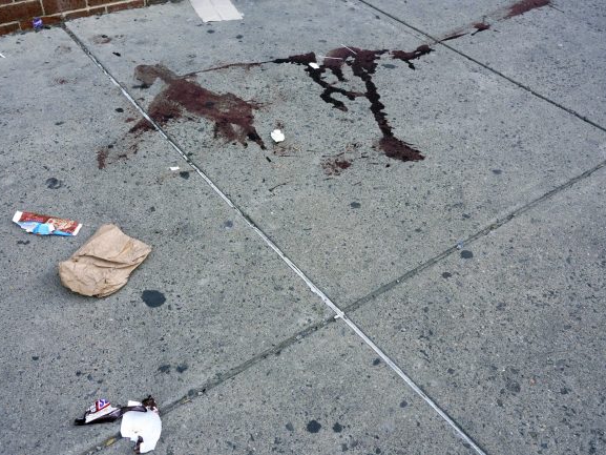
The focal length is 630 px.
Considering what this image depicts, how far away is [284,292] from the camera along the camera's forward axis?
2819 mm

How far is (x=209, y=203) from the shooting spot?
3.26m

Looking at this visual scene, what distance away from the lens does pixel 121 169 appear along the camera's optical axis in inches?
134

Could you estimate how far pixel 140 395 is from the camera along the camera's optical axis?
2.36 m

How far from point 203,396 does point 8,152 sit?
6.35 ft

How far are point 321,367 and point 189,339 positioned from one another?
0.55 m

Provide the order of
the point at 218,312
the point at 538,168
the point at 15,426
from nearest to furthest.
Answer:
the point at 15,426 → the point at 218,312 → the point at 538,168

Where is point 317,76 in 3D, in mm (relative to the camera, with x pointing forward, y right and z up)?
(4318, 100, 1031)

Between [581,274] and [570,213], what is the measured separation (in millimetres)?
472

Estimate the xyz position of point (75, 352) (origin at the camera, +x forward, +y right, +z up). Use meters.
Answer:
(2.50, -0.90, -0.50)

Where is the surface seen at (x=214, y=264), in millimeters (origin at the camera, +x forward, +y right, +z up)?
(2929, -409, -170)

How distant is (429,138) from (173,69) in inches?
69.2

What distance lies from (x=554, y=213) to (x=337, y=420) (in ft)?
5.84

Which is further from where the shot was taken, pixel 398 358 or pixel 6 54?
pixel 6 54

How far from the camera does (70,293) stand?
2.74m

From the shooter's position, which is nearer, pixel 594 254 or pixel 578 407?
pixel 578 407

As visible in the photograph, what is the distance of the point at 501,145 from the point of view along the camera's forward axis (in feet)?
12.6

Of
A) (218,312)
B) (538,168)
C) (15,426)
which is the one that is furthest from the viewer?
(538,168)

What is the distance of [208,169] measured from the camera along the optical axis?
11.4ft

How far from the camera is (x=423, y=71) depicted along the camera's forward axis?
4476 millimetres

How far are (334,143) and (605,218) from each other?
1.53m

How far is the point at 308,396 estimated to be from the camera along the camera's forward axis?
241cm
